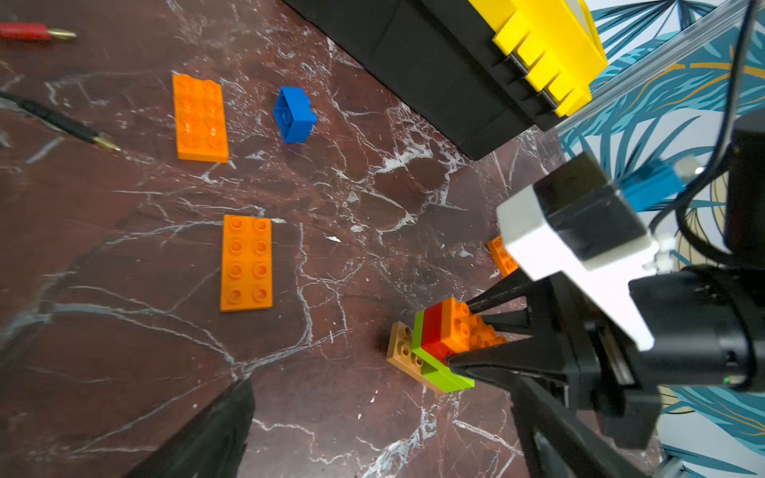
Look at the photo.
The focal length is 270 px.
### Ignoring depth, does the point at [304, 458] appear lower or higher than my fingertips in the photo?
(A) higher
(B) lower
B

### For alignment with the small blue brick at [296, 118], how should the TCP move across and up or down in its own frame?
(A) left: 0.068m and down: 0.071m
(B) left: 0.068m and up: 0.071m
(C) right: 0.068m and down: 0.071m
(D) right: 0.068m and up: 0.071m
B

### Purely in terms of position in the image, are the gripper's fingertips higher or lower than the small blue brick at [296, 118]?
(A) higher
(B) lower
B

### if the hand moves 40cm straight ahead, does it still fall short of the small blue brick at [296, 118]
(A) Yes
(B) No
B

